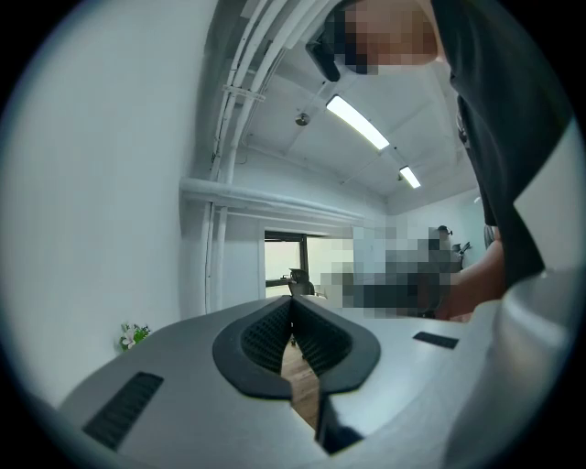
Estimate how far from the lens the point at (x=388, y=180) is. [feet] 11.5 feet
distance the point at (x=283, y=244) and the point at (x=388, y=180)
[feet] 11.9 feet
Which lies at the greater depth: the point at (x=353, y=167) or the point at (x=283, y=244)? The point at (x=353, y=167)
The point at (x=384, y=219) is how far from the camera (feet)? 13.8 feet
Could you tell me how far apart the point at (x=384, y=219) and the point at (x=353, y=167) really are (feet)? 7.6 feet
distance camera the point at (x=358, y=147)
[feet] 8.0 feet
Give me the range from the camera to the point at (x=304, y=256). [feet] 8.9 feet
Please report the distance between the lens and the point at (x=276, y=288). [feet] 7.5 feet
